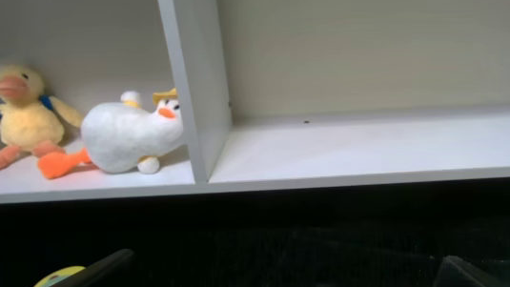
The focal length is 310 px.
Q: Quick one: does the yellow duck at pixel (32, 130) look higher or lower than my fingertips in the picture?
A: higher
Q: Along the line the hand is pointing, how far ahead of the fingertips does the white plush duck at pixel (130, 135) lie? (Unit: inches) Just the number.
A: 8.4
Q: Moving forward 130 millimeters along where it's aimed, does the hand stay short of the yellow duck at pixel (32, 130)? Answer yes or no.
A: yes
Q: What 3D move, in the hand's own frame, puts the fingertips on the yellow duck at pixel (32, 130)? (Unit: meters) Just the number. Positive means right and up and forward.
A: [-0.320, -0.072, 0.275]
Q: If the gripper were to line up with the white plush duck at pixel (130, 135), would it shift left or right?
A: left
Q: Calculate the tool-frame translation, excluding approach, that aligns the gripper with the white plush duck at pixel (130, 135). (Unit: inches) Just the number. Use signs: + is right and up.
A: [-6.5, -2.0]
